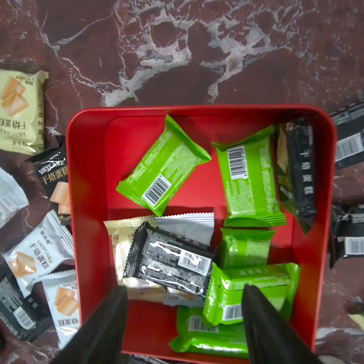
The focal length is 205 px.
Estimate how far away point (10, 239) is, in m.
0.24
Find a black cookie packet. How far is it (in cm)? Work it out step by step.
Position in the image: (169, 258)
Edges: (130, 248), (211, 272)
Span in the image = √((211 - 130)² + (272 - 248)²) = 84 px
Real span ≈ 7.7 cm
Distance = focal length · real span / span in the image = 205 · 7.7 / 84 = 18.8 cm
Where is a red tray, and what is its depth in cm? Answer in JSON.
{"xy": [73, 188], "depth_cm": 15.9}
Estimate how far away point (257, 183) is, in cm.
17.7
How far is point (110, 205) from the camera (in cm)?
21.5
